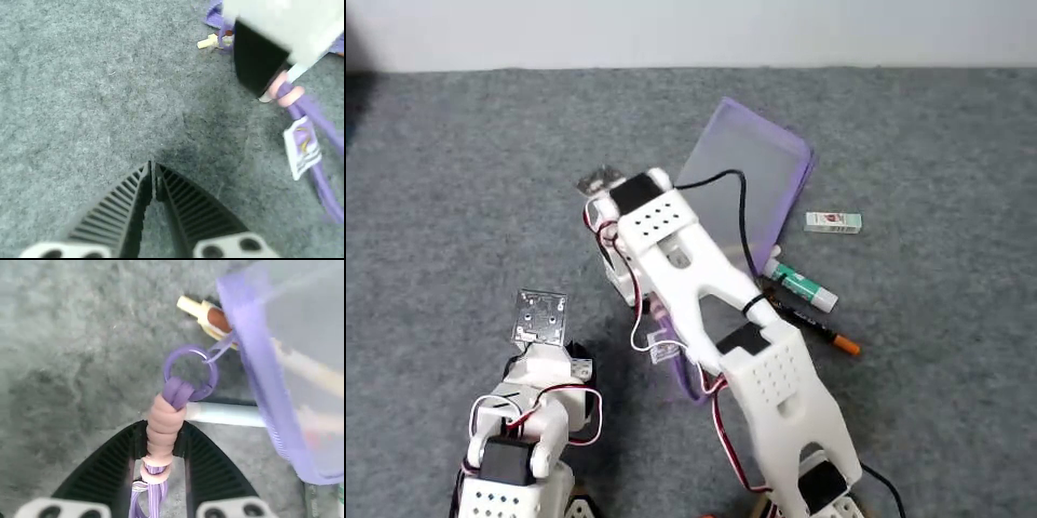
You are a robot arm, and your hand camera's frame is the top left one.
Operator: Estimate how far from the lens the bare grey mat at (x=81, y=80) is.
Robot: 0.176 m
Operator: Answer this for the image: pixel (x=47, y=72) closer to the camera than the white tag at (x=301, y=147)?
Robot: No
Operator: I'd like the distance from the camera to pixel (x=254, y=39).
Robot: 0.088 m
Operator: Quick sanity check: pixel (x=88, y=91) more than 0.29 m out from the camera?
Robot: No
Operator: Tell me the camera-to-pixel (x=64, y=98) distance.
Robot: 0.171 m
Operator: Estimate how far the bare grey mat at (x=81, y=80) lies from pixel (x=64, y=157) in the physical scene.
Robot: 0.057 m
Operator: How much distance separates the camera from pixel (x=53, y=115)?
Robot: 0.167 m
